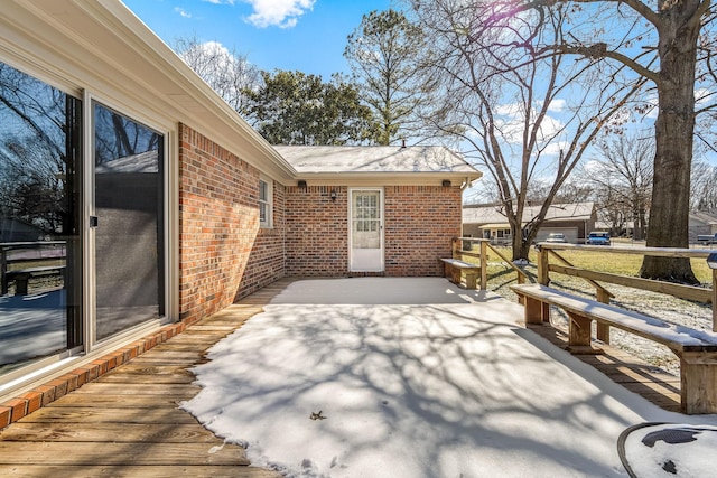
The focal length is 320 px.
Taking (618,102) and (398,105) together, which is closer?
(618,102)

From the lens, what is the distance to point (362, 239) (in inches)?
311

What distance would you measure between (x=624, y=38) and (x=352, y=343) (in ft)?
31.7

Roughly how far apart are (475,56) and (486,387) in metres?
6.94

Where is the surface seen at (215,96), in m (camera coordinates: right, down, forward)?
(-1.49, -1.48, 3.38)

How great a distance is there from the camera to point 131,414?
200cm

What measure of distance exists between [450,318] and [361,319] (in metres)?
1.14

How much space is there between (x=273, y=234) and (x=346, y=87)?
12.5 metres

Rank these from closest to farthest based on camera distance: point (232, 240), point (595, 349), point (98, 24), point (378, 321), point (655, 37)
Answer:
point (98, 24)
point (595, 349)
point (378, 321)
point (232, 240)
point (655, 37)

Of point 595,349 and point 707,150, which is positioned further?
point 707,150

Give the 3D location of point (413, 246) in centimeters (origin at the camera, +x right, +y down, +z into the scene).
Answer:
(133, 19, 781)

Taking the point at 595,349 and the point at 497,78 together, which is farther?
the point at 497,78

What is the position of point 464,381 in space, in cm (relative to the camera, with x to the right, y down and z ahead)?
(80, 108, 246)

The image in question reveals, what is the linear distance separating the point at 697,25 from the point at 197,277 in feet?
30.9

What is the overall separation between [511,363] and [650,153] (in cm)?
3080

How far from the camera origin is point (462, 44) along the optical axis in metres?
6.71

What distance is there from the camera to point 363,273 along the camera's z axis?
7.88m

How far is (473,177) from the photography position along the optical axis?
744 cm

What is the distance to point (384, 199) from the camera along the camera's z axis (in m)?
7.77

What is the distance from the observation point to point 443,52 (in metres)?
7.11

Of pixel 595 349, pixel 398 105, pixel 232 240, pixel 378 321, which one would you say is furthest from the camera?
pixel 398 105

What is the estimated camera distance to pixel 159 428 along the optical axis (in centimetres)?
186

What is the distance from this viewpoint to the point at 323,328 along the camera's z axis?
374 cm
